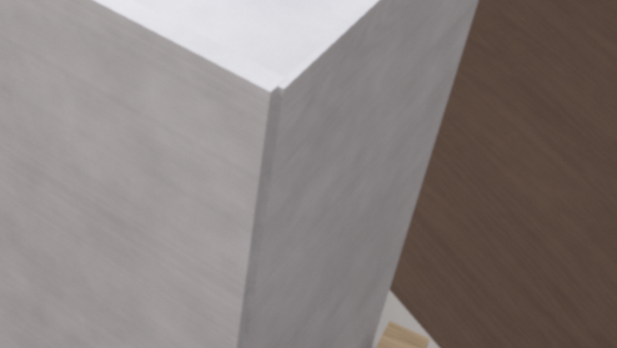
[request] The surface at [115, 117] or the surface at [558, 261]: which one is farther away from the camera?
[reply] the surface at [558, 261]
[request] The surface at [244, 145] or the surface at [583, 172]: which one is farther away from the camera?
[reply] the surface at [583, 172]
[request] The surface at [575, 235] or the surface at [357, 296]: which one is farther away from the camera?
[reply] the surface at [575, 235]
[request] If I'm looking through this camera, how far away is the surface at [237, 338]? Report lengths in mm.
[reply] 650 mm
